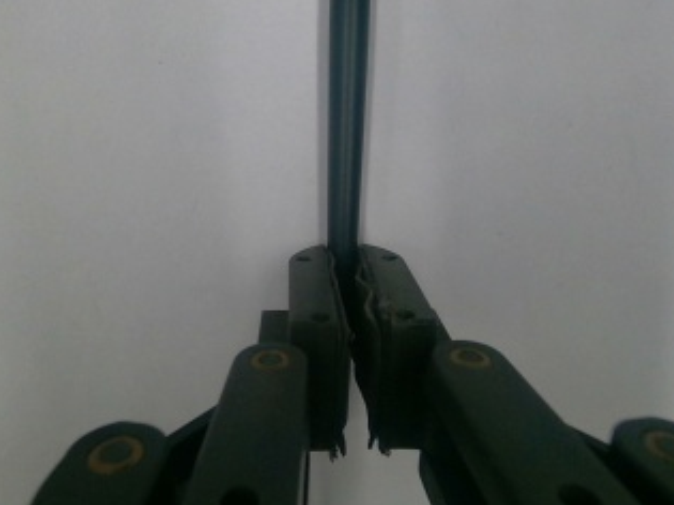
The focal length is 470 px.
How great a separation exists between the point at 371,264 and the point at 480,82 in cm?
4.9

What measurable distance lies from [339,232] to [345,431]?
0.049 metres

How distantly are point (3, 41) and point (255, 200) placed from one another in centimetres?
6.4

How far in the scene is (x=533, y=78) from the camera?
103mm

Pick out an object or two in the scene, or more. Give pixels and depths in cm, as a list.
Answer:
- pencil shaft (349, 127): 9.9 cm

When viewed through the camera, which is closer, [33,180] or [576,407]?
[33,180]

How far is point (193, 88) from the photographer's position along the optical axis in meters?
0.099

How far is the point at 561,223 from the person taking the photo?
111 mm

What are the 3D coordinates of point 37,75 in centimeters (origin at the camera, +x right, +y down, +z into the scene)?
(-6.5, -3.8, 9.6)

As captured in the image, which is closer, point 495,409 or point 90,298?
point 495,409

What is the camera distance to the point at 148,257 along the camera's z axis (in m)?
0.106

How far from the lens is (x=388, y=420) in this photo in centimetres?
7.7

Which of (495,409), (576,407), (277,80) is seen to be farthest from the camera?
(576,407)

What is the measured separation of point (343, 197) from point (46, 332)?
0.079 meters

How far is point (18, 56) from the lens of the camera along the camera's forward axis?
95 millimetres

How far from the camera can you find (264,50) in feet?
0.323

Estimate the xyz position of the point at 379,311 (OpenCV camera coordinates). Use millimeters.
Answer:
(7, 9, 75)

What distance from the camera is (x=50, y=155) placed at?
100 mm
